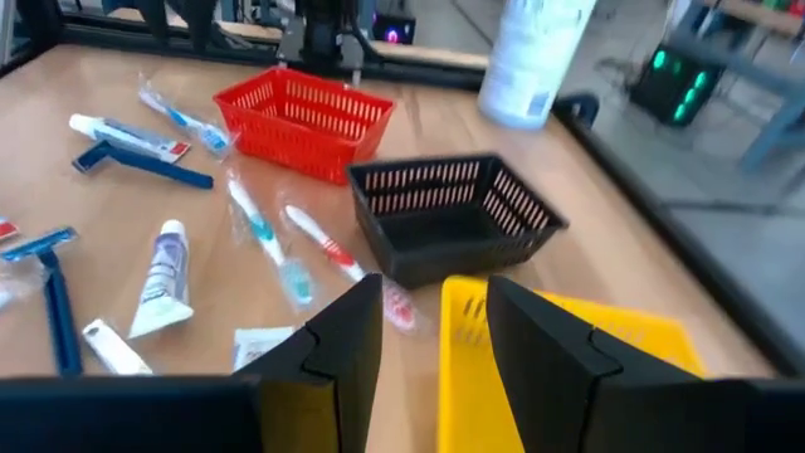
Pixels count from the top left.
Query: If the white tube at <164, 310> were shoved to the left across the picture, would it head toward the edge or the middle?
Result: the edge
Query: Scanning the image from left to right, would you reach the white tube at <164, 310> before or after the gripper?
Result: before
